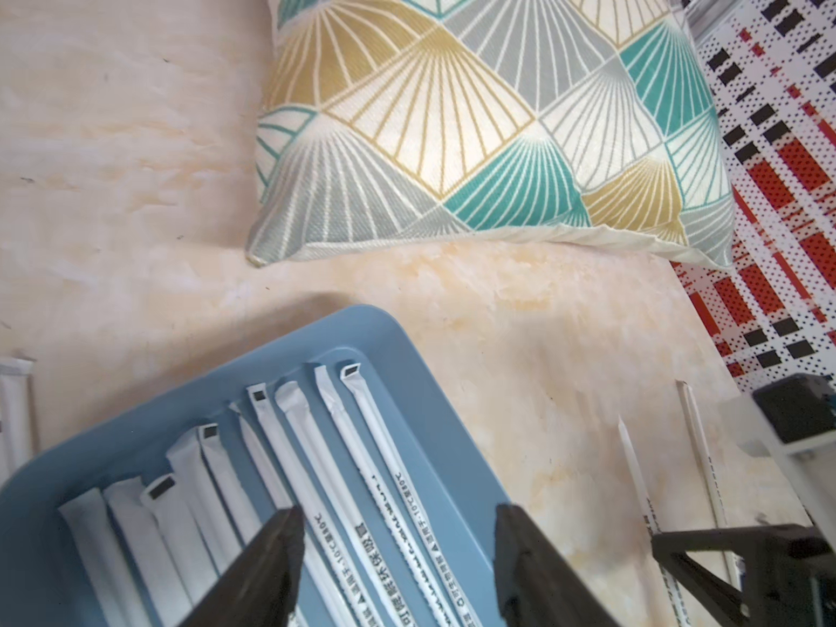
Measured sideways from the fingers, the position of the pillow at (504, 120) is 0.058m right.
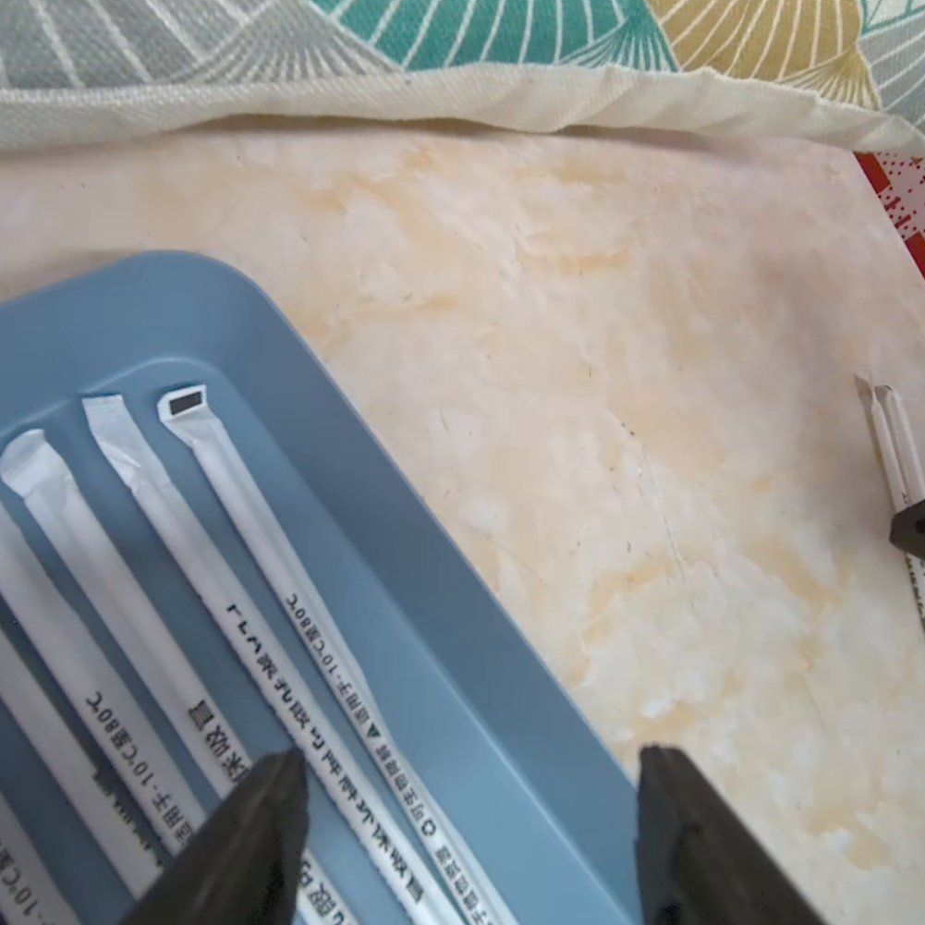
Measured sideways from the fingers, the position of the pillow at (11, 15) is 0.089m left.
